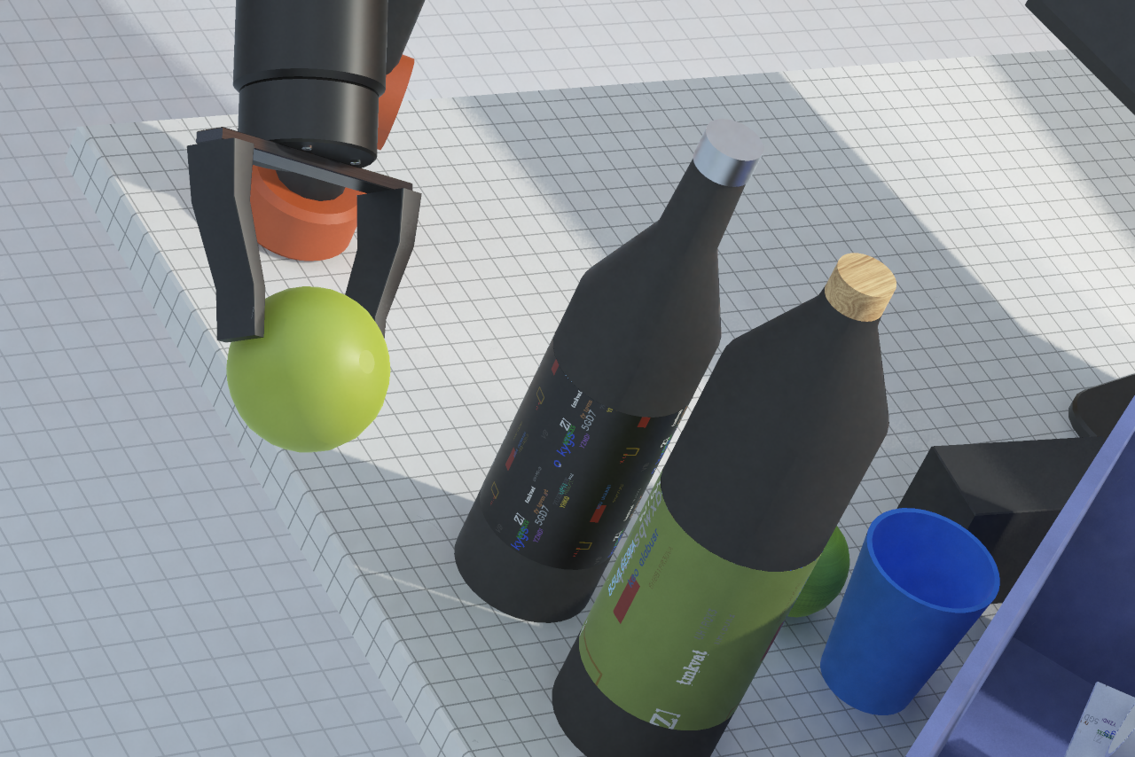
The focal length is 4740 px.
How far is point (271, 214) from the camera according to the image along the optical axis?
8.403 ft

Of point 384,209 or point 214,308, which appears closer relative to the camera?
point 384,209

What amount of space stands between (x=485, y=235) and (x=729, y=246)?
0.516ft

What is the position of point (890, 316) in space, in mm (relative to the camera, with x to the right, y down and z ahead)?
(187, -36, 2736)

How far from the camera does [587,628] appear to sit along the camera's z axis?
7.761 feet

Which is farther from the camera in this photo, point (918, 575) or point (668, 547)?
point (918, 575)

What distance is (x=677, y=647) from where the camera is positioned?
7.600 ft

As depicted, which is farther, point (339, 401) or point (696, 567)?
point (696, 567)

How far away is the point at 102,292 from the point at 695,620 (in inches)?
50.15

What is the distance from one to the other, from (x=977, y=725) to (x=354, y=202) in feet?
1.449

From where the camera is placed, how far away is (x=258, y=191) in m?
2.562

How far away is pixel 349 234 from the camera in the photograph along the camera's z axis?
8.482 feet

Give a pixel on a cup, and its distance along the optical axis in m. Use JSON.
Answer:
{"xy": [905, 608], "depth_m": 2.415}

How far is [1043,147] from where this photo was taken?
114.91 inches

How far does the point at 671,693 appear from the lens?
91.94 inches

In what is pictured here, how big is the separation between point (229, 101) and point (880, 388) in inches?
60.82

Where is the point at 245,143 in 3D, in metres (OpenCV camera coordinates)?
(-0.144, -0.105, 2.123)

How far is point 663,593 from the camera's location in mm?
2305
